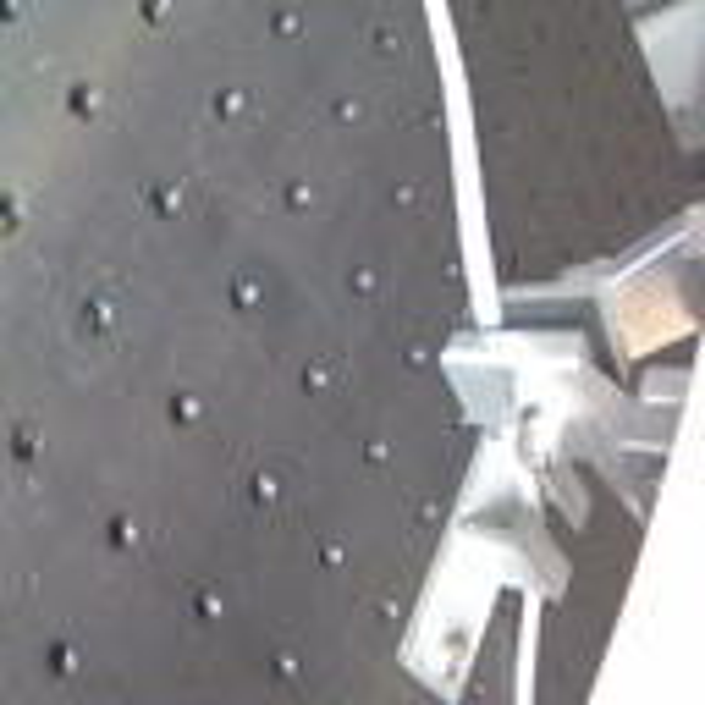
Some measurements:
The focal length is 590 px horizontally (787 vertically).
Query: Point (223,349) is less than 8.6 cm from camera, true? Write 1 for yes and 0 for no.
Result: 0
Query: the depth at point (46,316)? Report lengths in cm.
Result: Around 10.8 cm.
Query: Guess how far point (145,614) is from the lens. Report lengths in cm.
Result: Around 11.9 cm.
Query: Check whether point (300,581) lies at a greater depth than point (140,553). Write 1 for yes and 0 for no.
Result: 1
Query: What distance separates point (52,145) from the camera? Report lengths in cm.
Result: Around 10.9 cm.
